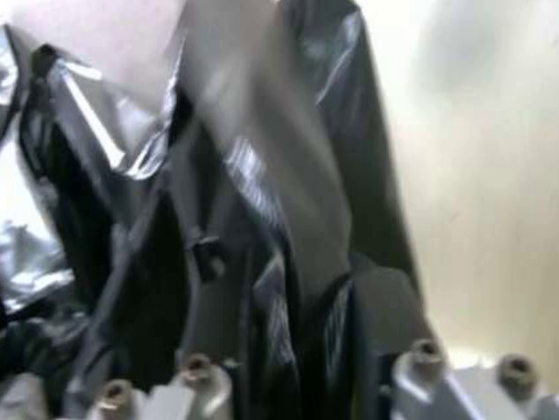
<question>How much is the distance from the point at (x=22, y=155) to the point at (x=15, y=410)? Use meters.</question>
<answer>roughly 0.187 m</answer>
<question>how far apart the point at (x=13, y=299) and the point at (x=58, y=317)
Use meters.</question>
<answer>roughly 0.048 m</answer>
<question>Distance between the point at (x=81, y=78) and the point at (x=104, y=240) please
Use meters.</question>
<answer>roughly 0.134 m</answer>
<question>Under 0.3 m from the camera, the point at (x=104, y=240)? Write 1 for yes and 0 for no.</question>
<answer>0</answer>
